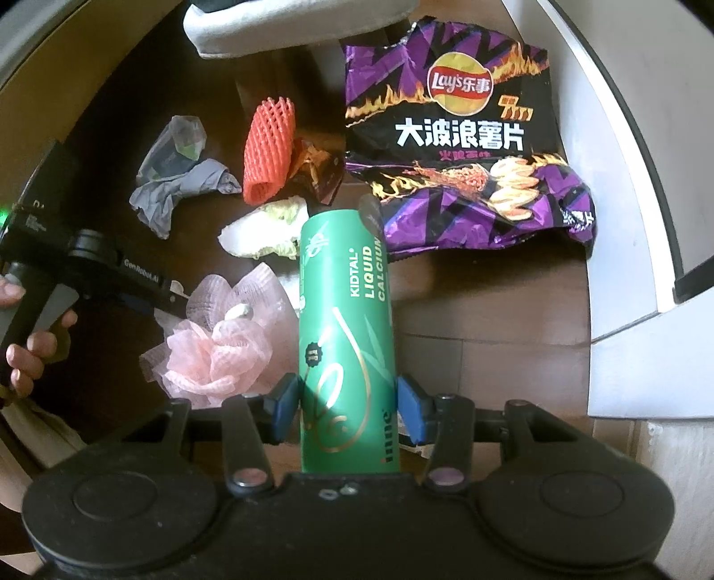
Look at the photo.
sensor-to-point at x=293, y=387 distance: 12.3cm
the green Kidtal liquid calcium tube at x=346, y=338 depth (from camera): 12.9cm
the stool at x=285, y=22 or the point at x=404, y=387 farther away: the stool at x=285, y=22
